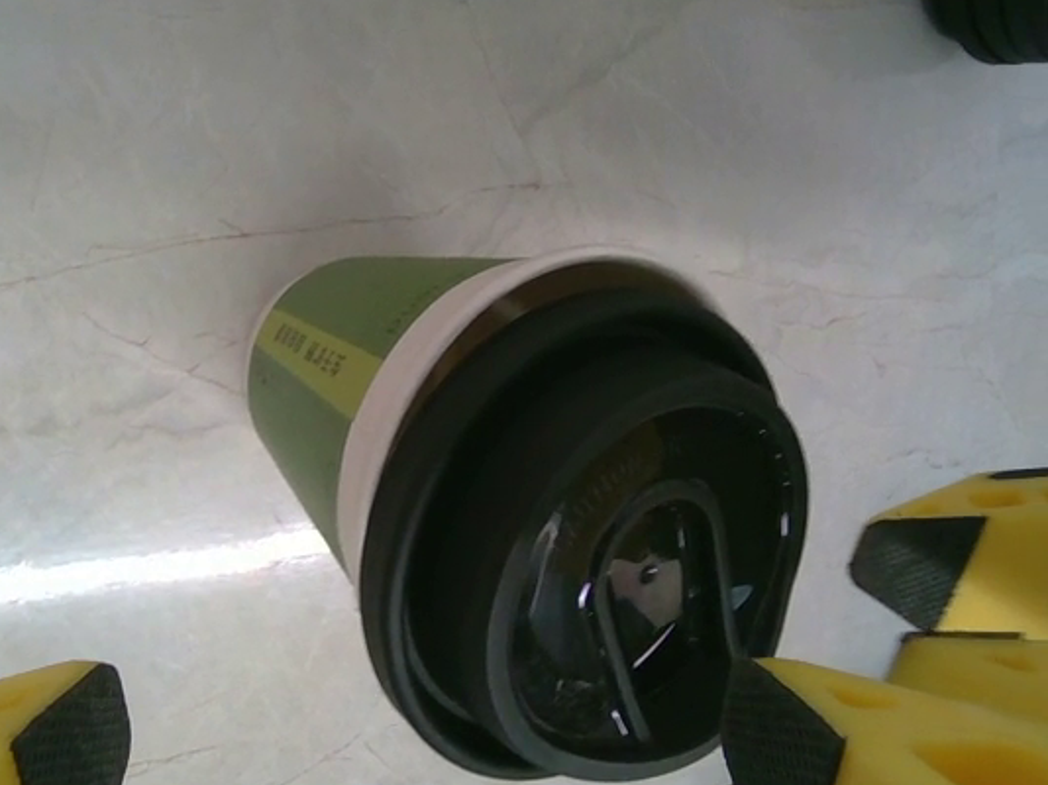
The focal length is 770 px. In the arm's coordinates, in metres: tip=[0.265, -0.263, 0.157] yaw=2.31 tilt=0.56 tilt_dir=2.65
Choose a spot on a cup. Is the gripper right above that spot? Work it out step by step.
Cup: at (322, 358)
Going straight down, the gripper lands at: (159, 420)
Gap right in the image ≈ 0.018 m
Gap up in the image ≈ 0.027 m
Image right, in the arm's axes = (cos(yaw), sin(yaw)) = (cos(2.31), sin(2.31)) = (-0.674, 0.739)
Image up, in the arm's axes = (-sin(yaw), cos(yaw)) = (-0.739, -0.674)
Move = gap right × image right + gap up × image up = 0.018 × (-0.674, 0.739) + 0.027 × (-0.739, -0.674) = (-0.032, -0.005) m
Goal = tip + move = (0.265, -0.263) + (-0.032, -0.005) = (0.233, -0.268) m
Distance to move = √((-0.032)² + (-0.005)²) = 0.032 m
Lined up (within 0.02 m)? 0.032 ≥ 0.02, so no
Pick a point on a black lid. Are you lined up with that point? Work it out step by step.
Black lid: at (587, 544)
Going straight down, the gripper lands at: (159, 420)
Gap right in the image ≈ 0.033 m
Gap up in the image ≈ 0.008 m (measured in the arm's xy plane; from this camera angle, the point appears below the landing spot)
Image right, in the arm's axes = (cos(yaw), sin(yaw)) = (cos(2.31), sin(2.31)) = (-0.674, 0.739)
Image up, in the arm's axes = (-sin(yaw), cos(yaw)) = (-0.739, -0.674)
Move = gap right × image right + gap up × image up = 0.033 × (-0.674, 0.739) + 0.008 × (-0.739, -0.674) = (-0.028, 0.019) m
Goal = tip + move = (0.265, -0.263) + (-0.028, 0.019) = (0.237, -0.244) m
Distance to move = √((-0.028)² + 0.019²) = 0.034 m
Lined up (within 0.02 m)? 0.034 ≥ 0.02, so no
